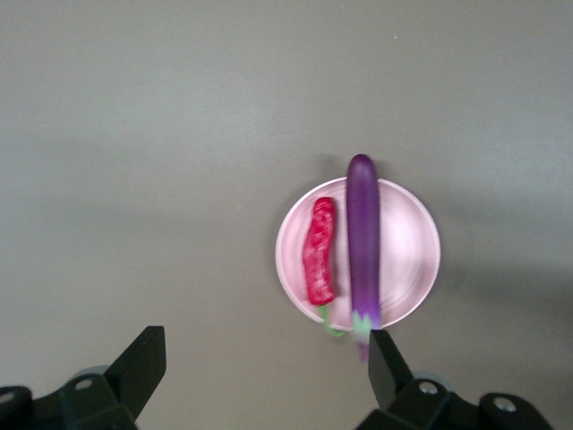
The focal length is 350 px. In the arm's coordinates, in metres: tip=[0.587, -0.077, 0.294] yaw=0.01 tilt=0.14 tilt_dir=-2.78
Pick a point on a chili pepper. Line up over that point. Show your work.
Chili pepper: pixel (320, 230)
Spot straight below the gripper: (308, 240)
Offset right in the image ≈ 0.015 m
Offset up in the image ≈ 0.013 m
Image right, in the arm's axes = (cos(yaw), sin(yaw)) = (cos(0.01), sin(0.01)) = (1.000, 0.010)
Image up, in the arm's axes = (-sin(yaw), cos(yaw)) = (-0.010, 1.000)
Move = offset right · image right + offset up · image up = 0.015 · (1.000, 0.010) + 0.013 · (-0.010, 1.000) = (0.015, 0.013) m
Target = tip + move = (0.587, -0.077) + (0.015, 0.013) = (0.602, -0.064) m
Distance to move = √(0.015² + 0.013²) = 0.01985 m
Already lined up (within 0.02 m)? 0.01985 < 0.02, so yes
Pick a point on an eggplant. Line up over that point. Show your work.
Eggplant: pixel (363, 194)
Spot straight below the gripper: (308, 240)
Offset right in the image ≈ 0.062 m
Offset up in the image ≈ 0.057 m
Image right, in the arm's axes = (cos(yaw), sin(yaw)) = (cos(0.01), sin(0.01)) = (1.000, 0.010)
Image up, in the arm's axes = (-sin(yaw), cos(yaw)) = (-0.010, 1.000)
Move = offset right · image right + offset up · image up = 0.062 · (1.000, 0.010) + 0.057 · (-0.010, 1.000) = (0.061, 0.058) m
Target = tip + move = (0.587, -0.077) + (0.061, 0.058) = (0.648, -0.019) m
Distance to move = √(0.061² + 0.058²) = 0.084 m
Already lined up (within 0.02 m)? 0.084 ≥ 0.02, so no
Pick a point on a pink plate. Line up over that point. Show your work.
Pink plate: pixel (410, 239)
Spot straight below the gripper: (308, 240)
Offset right in the image ≈ 0.125 m
Offset up in the image ≈ -0.002 m
Image right, in the arm's axes = (cos(yaw), sin(yaw)) = (cos(0.01), sin(0.01)) = (1.000, 0.010)
Image up, in the arm's axes = (-sin(yaw), cos(yaw)) = (-0.010, 1.000)
Move = offset right · image right + offset up · image up = 0.125 · (1.000, 0.010) + (-0.002) · (-0.010, 1.000) = (0.125, -0.001) m
Target = tip + move = (0.587, -0.077) + (0.125, -0.001) = (0.712, -0.078) m
Distance to move = √(0.125² + (-0.001)²) = 0.125 m
Already lined up (within 0.02 m)? 0.125 ≥ 0.02, so no
